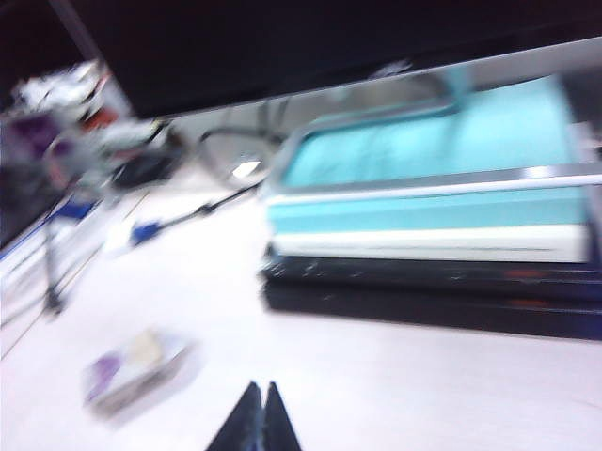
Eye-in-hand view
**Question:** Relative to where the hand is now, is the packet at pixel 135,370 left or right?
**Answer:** left

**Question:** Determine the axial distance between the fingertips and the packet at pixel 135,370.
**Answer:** 7.8 inches

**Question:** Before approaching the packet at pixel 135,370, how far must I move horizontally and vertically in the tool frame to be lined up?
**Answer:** 5.9 inches to the left, then 9.3 inches down

